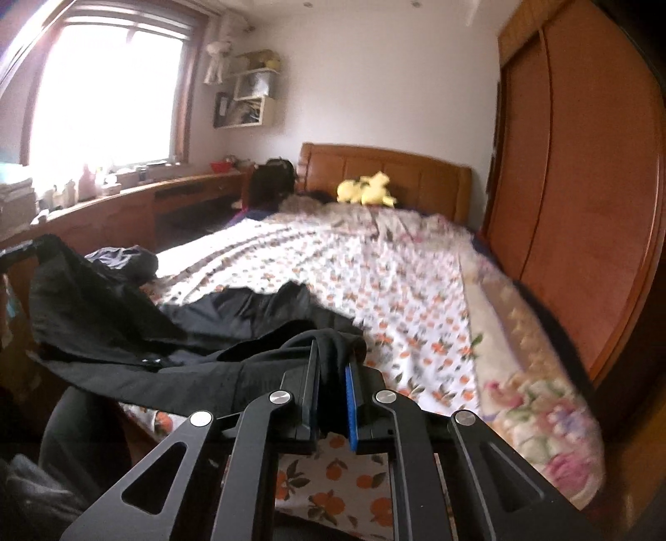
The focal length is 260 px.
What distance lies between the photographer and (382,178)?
1.84m

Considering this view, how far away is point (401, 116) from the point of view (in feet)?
5.88

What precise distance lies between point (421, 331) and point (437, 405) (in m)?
0.25

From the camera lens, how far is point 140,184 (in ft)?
4.59

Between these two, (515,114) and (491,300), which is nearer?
(491,300)

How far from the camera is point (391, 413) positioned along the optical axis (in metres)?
0.07

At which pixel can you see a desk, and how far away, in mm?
(125, 208), 1061 mm

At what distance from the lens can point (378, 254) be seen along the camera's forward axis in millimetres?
1100

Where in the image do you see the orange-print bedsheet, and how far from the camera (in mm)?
(375, 271), 947 mm

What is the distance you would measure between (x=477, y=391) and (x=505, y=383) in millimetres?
77

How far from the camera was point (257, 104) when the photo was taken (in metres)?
1.87

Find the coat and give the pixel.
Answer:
[125, 333]

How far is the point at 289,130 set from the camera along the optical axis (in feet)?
6.86

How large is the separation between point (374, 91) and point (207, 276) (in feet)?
6.80

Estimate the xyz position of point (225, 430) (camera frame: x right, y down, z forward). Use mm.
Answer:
(-33, 45, 63)

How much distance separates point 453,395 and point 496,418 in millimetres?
102

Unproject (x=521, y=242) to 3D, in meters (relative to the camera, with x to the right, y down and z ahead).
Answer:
(0.942, -0.202, 1.011)

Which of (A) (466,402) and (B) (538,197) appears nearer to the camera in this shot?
(A) (466,402)
